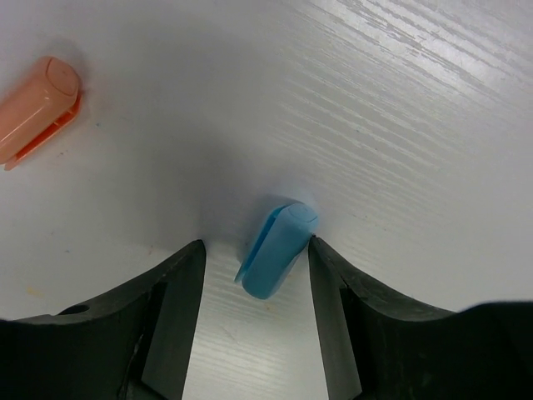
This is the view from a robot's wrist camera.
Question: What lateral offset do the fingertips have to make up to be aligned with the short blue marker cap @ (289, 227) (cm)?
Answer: Right 1.4 cm.

